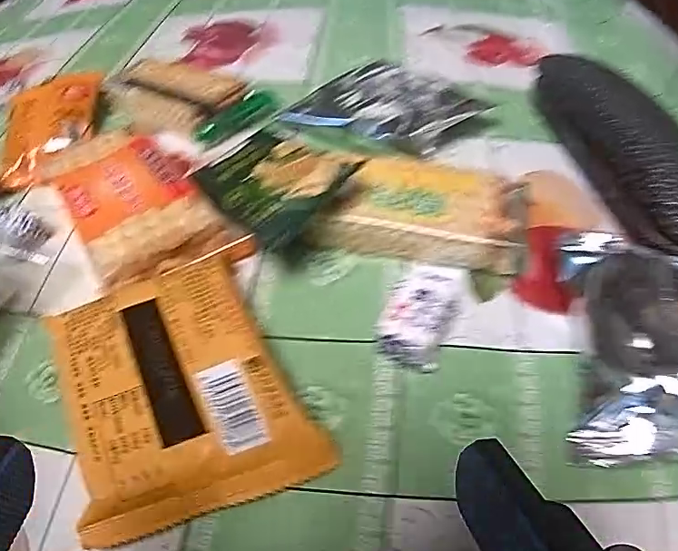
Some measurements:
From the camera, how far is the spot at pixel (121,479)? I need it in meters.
about 0.146 meters
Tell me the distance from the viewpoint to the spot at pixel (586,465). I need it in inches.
about 6.5 inches
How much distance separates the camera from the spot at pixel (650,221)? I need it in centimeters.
about 21.1 centimeters
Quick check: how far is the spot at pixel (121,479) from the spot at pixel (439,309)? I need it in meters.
about 0.118 meters
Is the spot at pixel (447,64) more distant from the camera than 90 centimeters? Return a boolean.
false
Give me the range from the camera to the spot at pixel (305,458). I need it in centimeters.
about 16.2 centimeters
